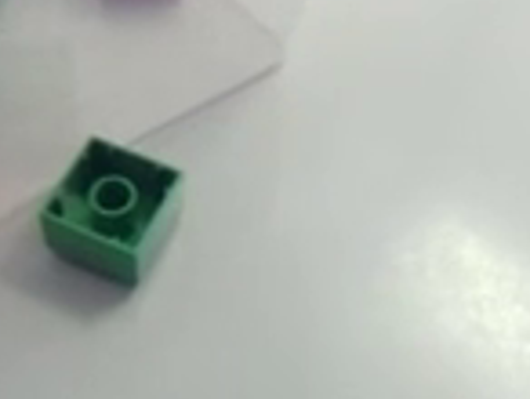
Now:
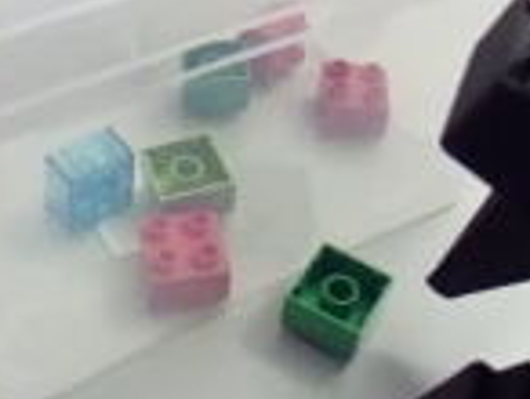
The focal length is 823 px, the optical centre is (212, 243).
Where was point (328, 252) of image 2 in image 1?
[97, 148]
